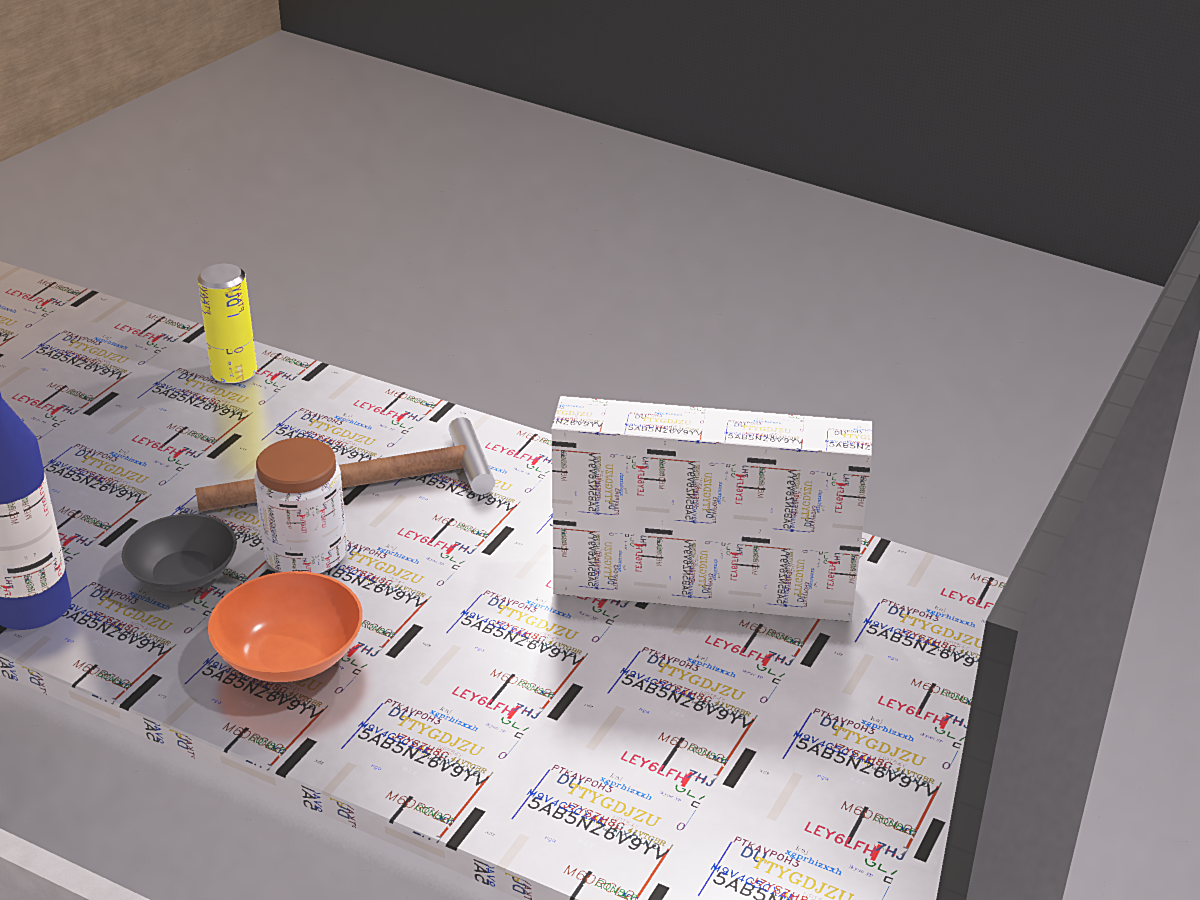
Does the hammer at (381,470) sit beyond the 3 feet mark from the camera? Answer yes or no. Yes.
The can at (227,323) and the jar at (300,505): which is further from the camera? The more distant is the can.
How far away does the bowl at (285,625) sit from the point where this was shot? About 5.5 feet.
